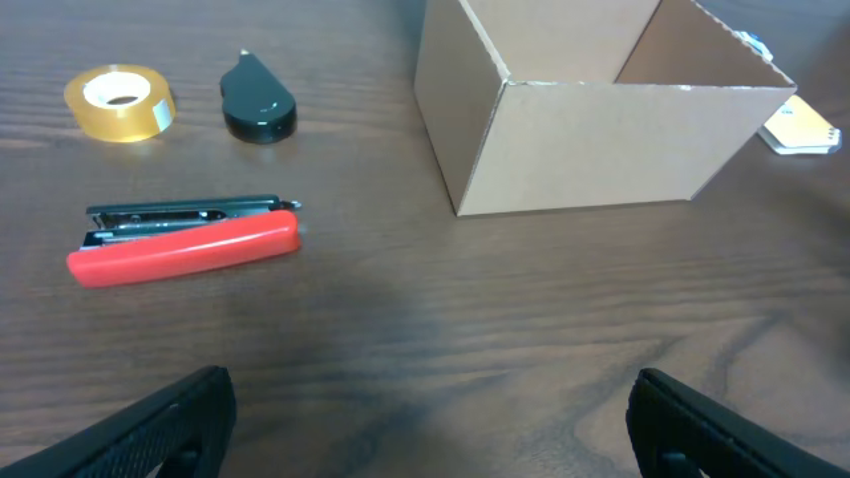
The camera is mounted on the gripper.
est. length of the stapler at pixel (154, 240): 10.0 cm
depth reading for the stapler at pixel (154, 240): 20.6 cm
